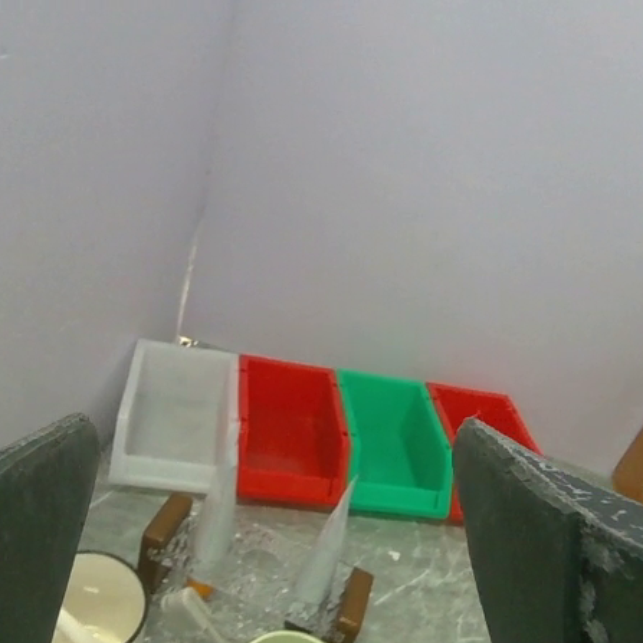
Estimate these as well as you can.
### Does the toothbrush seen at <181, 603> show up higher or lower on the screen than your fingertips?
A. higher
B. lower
B

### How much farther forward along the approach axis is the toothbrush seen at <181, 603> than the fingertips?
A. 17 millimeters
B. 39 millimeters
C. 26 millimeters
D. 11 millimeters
B

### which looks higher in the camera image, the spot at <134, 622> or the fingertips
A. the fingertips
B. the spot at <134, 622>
A

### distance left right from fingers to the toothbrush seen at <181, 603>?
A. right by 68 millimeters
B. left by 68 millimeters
B

